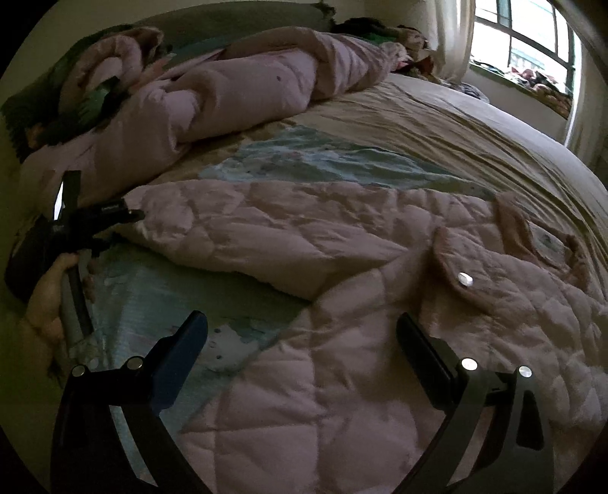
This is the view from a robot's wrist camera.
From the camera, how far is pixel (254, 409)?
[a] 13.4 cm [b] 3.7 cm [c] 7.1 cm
[a]

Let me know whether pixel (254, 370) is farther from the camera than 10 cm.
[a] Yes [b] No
[a]

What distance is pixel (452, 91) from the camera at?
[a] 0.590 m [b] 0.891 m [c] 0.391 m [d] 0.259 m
[b]

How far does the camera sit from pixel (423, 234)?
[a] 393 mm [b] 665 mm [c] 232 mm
[c]

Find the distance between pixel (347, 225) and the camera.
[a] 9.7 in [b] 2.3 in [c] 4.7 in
[a]

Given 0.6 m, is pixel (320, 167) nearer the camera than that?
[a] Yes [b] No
[a]

